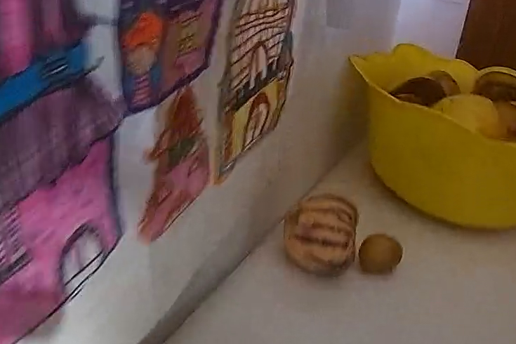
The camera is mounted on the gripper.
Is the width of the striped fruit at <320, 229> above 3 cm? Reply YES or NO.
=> YES
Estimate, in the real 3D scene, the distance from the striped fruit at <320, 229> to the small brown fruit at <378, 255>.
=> approx. 4.9 cm
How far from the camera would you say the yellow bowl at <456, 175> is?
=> approx. 35.8 cm
